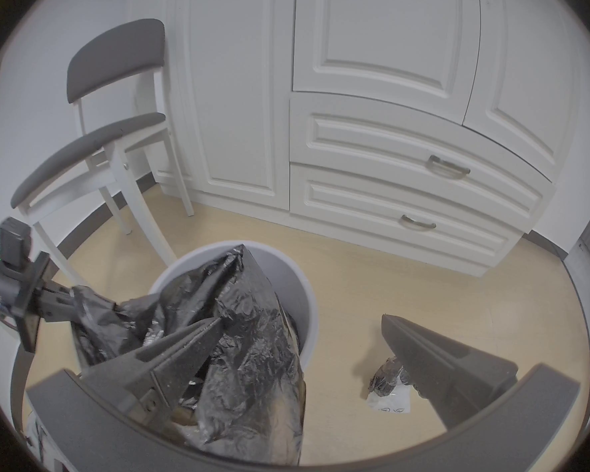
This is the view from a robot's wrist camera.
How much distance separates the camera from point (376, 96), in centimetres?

Approximately 28.3 centimetres

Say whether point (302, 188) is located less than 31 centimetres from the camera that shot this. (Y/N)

N

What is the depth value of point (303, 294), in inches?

Approximately 8.5 inches

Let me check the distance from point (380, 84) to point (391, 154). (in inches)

Approximately 6.2 inches

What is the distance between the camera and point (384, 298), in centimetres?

Approximately 44.5 centimetres

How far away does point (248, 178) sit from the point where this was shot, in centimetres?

Approximately 55.7 centimetres

